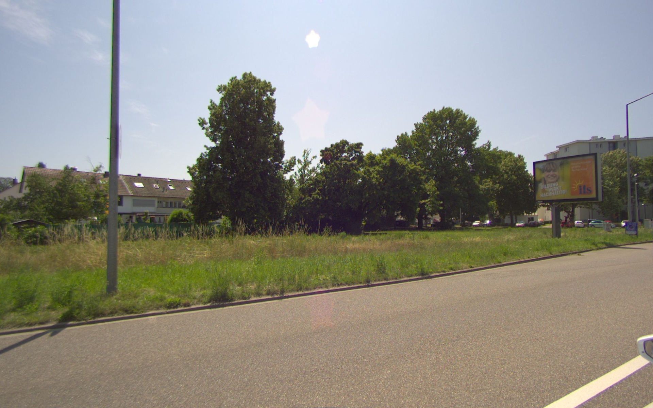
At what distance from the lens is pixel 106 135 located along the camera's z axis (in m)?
5.74

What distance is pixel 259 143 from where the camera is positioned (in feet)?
91.7

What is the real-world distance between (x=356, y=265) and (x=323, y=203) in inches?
1361

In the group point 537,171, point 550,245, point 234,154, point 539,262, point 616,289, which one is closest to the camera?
point 616,289

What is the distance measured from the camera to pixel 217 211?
32.2 meters

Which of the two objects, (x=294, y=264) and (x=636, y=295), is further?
(x=294, y=264)

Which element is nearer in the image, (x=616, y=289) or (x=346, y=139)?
(x=616, y=289)

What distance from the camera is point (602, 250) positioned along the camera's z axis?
15.3m

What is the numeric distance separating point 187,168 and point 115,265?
24.7 meters

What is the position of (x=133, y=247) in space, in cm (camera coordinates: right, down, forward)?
(-569, 113, 975)

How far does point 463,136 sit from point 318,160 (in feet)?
93.6

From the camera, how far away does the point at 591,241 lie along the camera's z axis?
18.0 m

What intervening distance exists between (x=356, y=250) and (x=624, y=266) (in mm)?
8067

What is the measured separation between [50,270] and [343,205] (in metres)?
31.2

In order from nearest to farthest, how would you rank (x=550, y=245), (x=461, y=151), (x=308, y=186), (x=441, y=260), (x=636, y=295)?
(x=636, y=295), (x=441, y=260), (x=550, y=245), (x=308, y=186), (x=461, y=151)

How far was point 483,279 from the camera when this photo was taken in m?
7.83

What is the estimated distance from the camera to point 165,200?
61867 mm

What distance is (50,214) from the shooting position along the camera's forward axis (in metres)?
35.1

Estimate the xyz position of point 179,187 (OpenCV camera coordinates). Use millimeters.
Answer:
(-28960, -3507, 64732)

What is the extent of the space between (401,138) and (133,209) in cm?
4790

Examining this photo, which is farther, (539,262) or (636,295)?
(539,262)

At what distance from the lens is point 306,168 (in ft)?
169

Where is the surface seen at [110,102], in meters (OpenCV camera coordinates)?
(-3.82, -1.75, 5.86)
